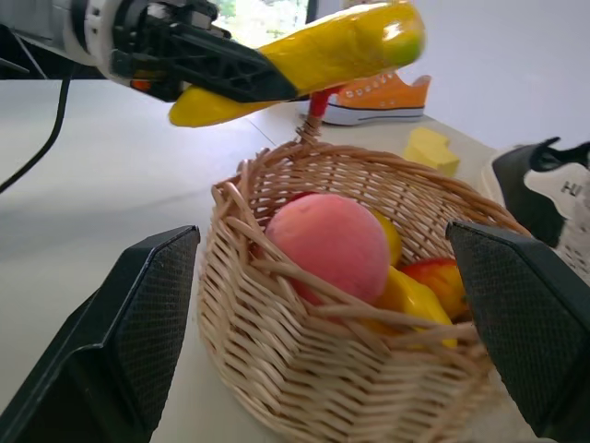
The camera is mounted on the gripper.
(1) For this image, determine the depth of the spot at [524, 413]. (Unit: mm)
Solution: approx. 71 mm
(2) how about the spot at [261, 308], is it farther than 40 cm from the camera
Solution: no
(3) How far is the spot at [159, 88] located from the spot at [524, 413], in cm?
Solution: approx. 22 cm
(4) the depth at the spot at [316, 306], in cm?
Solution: approx. 14 cm
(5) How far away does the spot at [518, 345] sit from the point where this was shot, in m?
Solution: approx. 0.07 m
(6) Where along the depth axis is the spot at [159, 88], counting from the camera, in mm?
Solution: approx. 209 mm
